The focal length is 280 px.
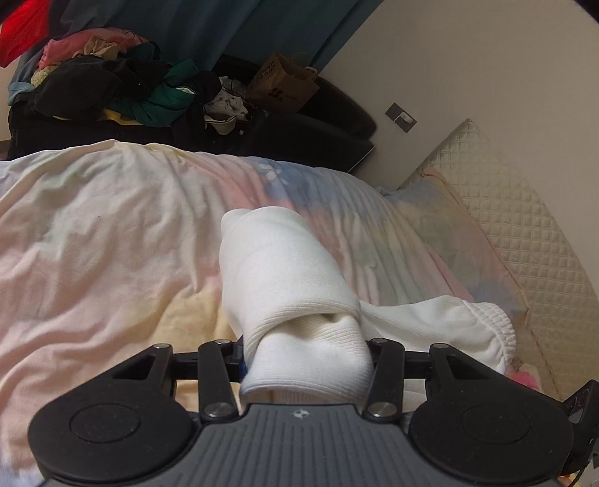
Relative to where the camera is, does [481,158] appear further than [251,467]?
Yes

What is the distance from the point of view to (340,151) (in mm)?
1218

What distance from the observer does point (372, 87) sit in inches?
50.56

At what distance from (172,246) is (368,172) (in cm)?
123.1

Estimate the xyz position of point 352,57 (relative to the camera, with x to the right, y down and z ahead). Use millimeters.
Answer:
(289, -1214, 1314)

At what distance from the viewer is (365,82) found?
1.304m

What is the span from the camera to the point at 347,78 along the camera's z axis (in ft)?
4.487

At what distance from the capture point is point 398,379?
0.251 ft

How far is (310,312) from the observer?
11.5 cm

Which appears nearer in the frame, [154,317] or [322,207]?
[154,317]

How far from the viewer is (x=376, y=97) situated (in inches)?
50.47

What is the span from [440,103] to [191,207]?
1.241 meters

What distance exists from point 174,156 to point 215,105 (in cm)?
71.9

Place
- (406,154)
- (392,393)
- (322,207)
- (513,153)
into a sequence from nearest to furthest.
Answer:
1. (392,393)
2. (322,207)
3. (513,153)
4. (406,154)

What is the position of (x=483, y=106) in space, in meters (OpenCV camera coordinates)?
(0.811, -0.700, 0.923)

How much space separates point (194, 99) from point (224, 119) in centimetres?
20.7

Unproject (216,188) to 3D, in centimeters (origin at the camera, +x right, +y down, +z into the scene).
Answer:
(-16.7, -14.0, 50.3)

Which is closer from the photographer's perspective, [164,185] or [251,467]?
[251,467]

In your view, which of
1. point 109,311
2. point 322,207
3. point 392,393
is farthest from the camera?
point 322,207

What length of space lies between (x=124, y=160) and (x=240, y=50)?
1174mm

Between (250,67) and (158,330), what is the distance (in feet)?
4.873

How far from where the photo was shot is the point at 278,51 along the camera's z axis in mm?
1258

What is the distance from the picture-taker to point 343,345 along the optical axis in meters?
0.109
